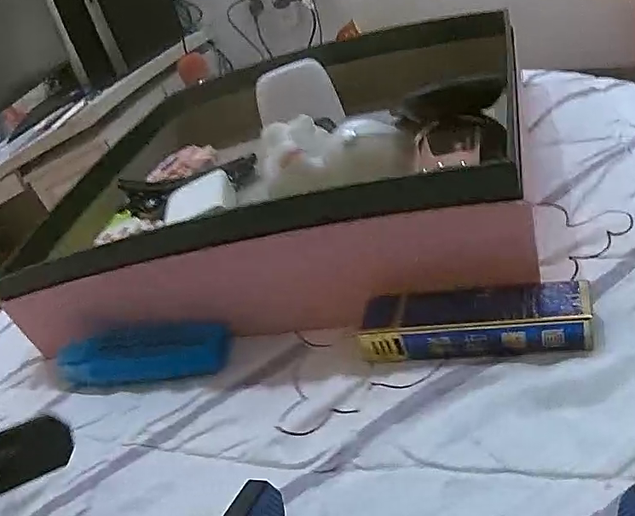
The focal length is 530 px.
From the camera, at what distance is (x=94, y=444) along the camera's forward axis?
0.681ft

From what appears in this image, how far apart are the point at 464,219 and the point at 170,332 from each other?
0.451ft

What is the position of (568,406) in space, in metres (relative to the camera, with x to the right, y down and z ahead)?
(0.072, 0.042, 0.135)

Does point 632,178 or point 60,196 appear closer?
point 632,178

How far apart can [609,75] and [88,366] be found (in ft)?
4.03

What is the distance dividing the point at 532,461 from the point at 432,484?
2.9 cm

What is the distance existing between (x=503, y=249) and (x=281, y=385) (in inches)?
3.67

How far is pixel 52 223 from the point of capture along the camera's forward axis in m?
0.31

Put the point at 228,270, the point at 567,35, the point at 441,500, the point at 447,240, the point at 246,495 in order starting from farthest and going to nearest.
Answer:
the point at 567,35 → the point at 228,270 → the point at 447,240 → the point at 441,500 → the point at 246,495

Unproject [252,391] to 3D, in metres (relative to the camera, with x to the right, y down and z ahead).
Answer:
(-0.026, 0.049, 0.195)

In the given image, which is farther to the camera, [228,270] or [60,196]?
[60,196]

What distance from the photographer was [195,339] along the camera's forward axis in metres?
0.22

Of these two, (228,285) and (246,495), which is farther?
(228,285)

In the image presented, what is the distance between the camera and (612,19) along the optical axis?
3.372 feet

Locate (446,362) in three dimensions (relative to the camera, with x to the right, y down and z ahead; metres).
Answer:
(0.042, 0.034, 0.167)

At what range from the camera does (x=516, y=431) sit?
0.447ft

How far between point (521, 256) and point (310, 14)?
1275 millimetres

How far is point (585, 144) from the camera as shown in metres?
0.24

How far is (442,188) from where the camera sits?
0.16 m

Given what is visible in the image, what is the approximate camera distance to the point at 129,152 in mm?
379

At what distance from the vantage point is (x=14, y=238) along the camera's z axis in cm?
228.3

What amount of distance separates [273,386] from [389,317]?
5.2cm

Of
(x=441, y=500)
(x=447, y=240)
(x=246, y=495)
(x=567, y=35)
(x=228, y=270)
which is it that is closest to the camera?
(x=246, y=495)
